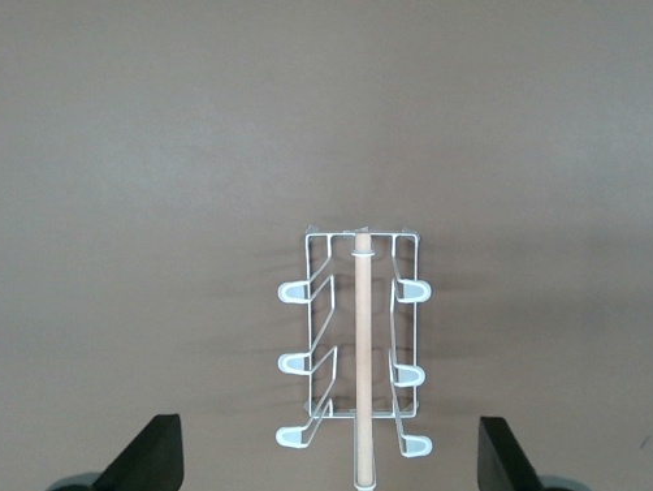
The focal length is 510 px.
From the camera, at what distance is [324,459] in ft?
2.091

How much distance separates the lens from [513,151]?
0.580 meters

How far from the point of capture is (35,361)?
0.649 m

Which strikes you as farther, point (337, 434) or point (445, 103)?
point (337, 434)

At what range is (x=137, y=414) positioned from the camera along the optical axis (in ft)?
2.125

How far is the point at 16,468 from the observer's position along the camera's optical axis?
0.666 meters

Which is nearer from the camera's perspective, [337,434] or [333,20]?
[333,20]

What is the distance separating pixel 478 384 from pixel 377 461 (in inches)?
6.35

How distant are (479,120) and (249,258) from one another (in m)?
0.318

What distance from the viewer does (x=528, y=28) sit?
1.850 ft

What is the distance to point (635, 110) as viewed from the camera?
564mm

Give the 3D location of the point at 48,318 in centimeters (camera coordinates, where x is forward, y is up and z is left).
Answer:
(64.2, -9.0, 34.2)

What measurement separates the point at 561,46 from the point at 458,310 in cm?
33.0

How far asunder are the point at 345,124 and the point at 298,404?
34.7 cm

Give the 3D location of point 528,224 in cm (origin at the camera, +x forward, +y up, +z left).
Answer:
(58.8, 2.5, -24.2)

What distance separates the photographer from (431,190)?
592 millimetres

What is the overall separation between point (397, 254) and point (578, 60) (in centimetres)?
30.6

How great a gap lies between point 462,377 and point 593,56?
1.343 ft

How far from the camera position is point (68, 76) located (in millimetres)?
609

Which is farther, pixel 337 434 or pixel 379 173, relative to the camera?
pixel 337 434

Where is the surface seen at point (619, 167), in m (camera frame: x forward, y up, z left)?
(0.573, 0.093, -0.347)
